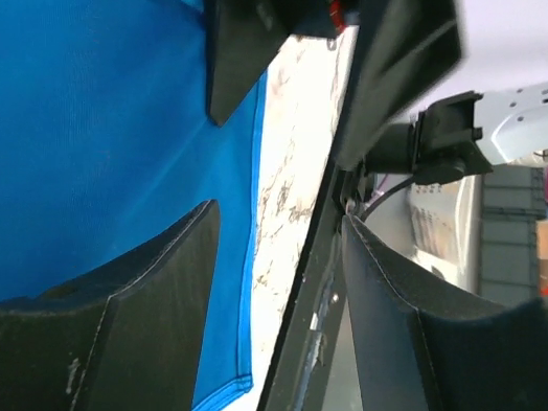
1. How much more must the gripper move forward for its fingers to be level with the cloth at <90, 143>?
0.032 metres.
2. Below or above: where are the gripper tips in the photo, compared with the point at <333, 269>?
Above.
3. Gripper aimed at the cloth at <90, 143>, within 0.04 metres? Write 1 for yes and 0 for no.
0
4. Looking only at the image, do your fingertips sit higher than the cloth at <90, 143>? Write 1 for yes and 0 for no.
0.
